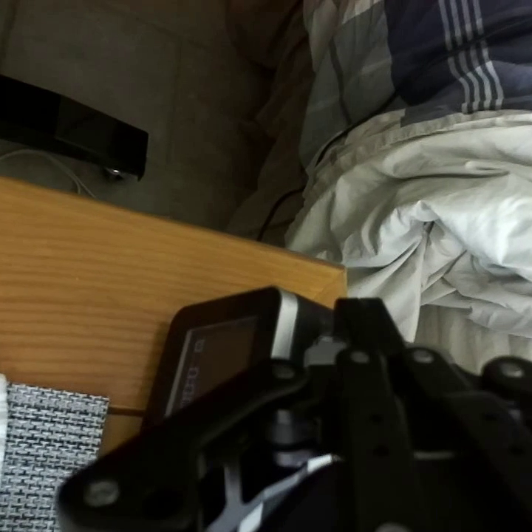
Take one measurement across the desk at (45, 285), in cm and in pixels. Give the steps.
Actual size: about 7.4 cm
Opposite edges: (20, 382), (69, 194)
Size in the image = sqrt((69 - 20)^2 + (382 - 194)^2) = 194 px
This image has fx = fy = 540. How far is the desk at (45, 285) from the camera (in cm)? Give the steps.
Depth = focal length * actual size / size in the image = 540 * 7.4 / 194 = 20.6 cm
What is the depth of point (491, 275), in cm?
46.5
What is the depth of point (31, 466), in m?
0.18
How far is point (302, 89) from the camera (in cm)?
96.1
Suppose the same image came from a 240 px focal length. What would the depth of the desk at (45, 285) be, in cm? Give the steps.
Depth = focal length * actual size / size in the image = 240 * 7.4 / 194 = 9.2 cm
